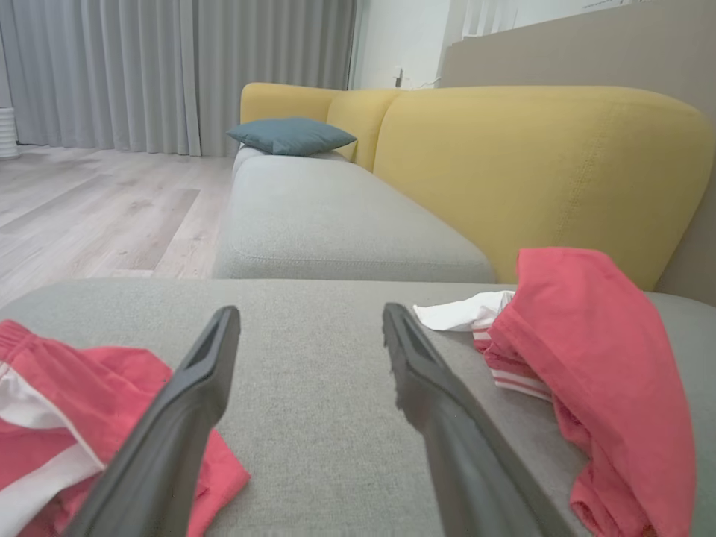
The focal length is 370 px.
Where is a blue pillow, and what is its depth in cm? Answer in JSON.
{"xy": [297, 136], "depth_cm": 166.0}
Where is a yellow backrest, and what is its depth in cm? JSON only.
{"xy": [545, 166], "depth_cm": 66.7}
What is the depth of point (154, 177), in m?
2.524
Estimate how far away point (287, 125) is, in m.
1.769
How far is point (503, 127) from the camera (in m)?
0.795
